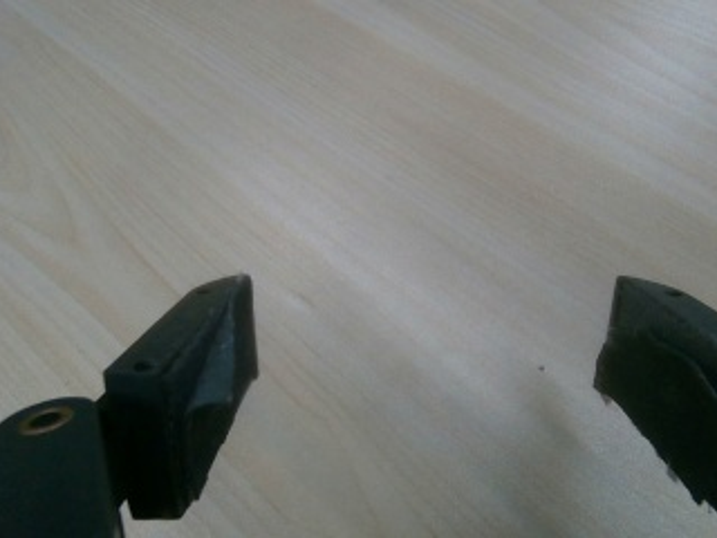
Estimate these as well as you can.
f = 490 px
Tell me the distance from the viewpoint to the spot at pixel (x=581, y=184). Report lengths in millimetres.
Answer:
150 millimetres
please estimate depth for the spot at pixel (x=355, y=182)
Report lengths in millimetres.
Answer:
158 millimetres
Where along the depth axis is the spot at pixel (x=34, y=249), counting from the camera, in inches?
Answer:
6.3 inches
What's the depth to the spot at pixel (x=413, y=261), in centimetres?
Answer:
14.5 centimetres
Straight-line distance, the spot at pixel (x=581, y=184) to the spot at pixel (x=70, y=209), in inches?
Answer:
6.5 inches
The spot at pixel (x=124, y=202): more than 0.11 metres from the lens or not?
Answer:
yes
